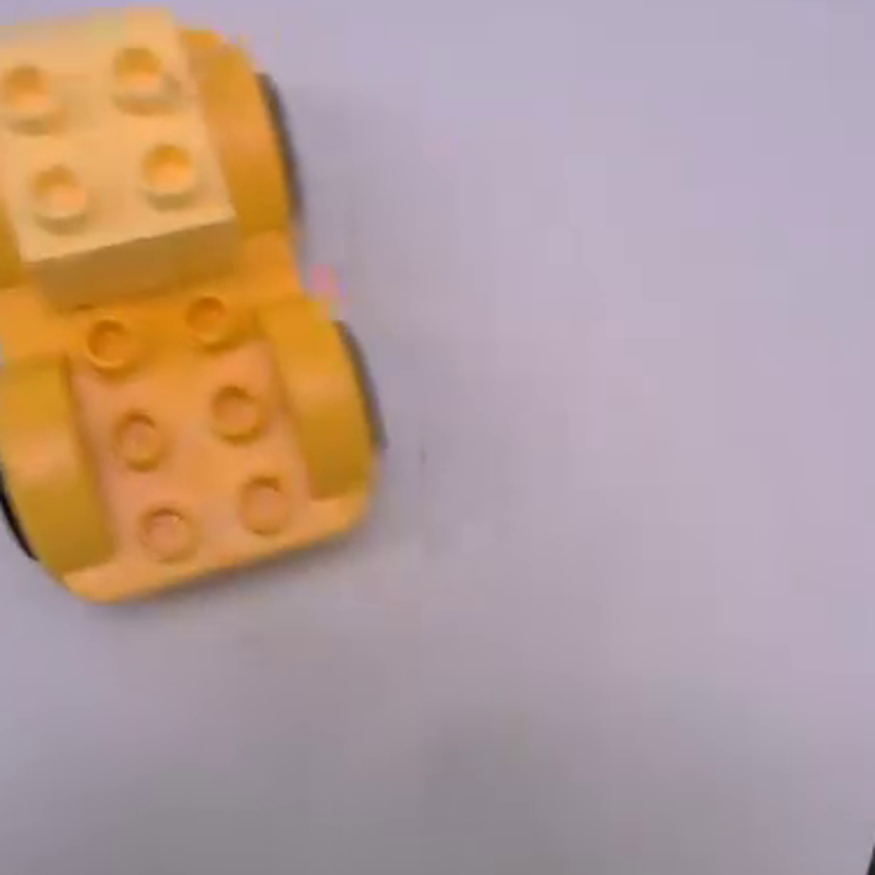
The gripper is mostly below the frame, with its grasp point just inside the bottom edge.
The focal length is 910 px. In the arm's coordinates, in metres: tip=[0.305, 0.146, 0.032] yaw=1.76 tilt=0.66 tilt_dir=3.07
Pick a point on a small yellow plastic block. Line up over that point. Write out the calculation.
Small yellow plastic block: pixel (107, 166)
Spot straight below the gripper: (355, 797)
Offset right in the picture ≈ -0.043 m
Offset up in the picture ≈ 0.095 m
Picture right, in the arm's axes = (cos(yaw), sin(yaw)) = (cos(1.76), sin(1.76)) = (-0.188, 0.982)
Picture up, in the arm's axes = (-sin(yaw), cos(yaw)) = (-0.982, -0.188)
Move = offset right * picture right + offset up * picture up = -0.043 * (-0.188, 0.982) + 0.095 * (-0.982, -0.188) = (-0.085, -0.060) m
New position = tip + move = (0.305, 0.146) + (-0.085, -0.060) = (0.220, 0.086) m
Length of the move = sqrt((-0.085)^2 + (-0.060)^2) = 0.104 m
Already lined up (within 0.02 m)? 0.104 >= 0.02, so no
